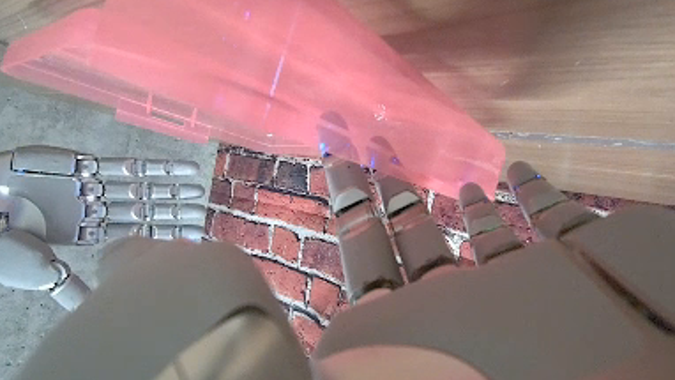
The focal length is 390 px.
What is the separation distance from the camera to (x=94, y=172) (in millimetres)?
428

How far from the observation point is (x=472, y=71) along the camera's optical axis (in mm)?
185

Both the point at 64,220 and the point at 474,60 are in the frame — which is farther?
the point at 64,220

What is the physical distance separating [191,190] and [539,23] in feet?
1.386

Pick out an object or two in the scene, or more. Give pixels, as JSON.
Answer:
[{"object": "case", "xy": [255, 59]}]

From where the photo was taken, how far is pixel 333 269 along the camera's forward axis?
2.539 ft

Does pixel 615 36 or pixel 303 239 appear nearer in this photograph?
pixel 615 36

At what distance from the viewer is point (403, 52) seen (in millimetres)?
185

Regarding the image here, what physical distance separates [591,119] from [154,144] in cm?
98.9

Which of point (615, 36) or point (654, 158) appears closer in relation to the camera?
point (615, 36)

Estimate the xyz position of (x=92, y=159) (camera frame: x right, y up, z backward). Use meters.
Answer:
(-0.241, 0.029, -0.429)

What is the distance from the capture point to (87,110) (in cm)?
90.4

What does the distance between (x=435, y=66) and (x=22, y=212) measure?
40.5 cm

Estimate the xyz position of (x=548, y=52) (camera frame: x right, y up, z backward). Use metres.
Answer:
(0.085, 0.051, -0.146)

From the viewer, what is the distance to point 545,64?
0.158 metres

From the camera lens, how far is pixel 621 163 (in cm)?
28.4

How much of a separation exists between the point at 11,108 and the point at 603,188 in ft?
3.277

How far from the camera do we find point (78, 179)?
0.422 m
